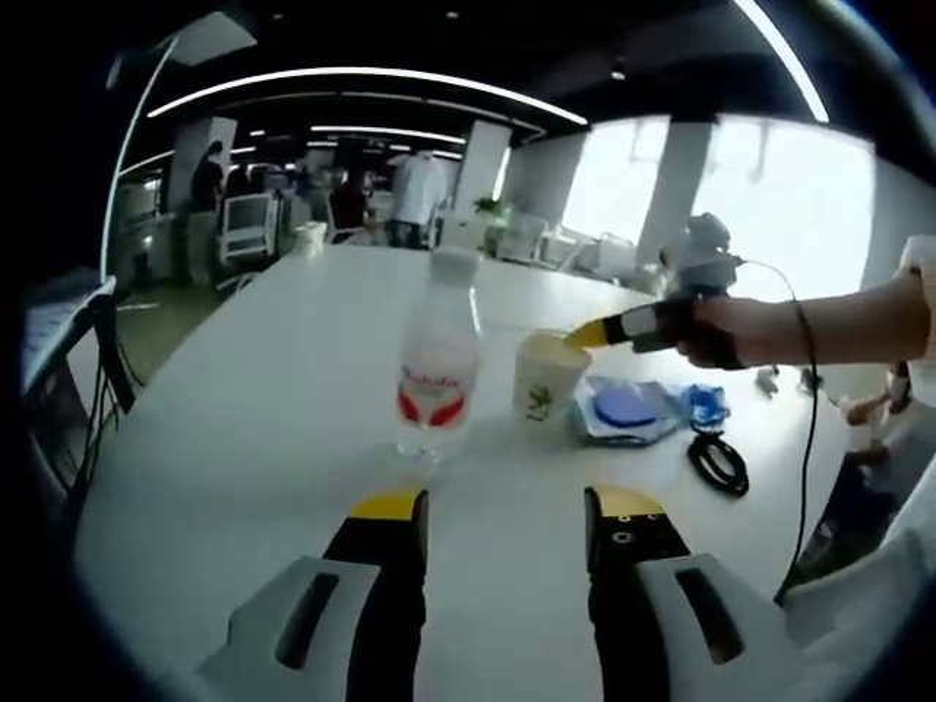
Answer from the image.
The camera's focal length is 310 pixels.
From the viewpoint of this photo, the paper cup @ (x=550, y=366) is 26.4 cm away.
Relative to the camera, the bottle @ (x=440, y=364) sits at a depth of 18.3 cm.
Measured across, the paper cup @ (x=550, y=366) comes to 5.9 cm.
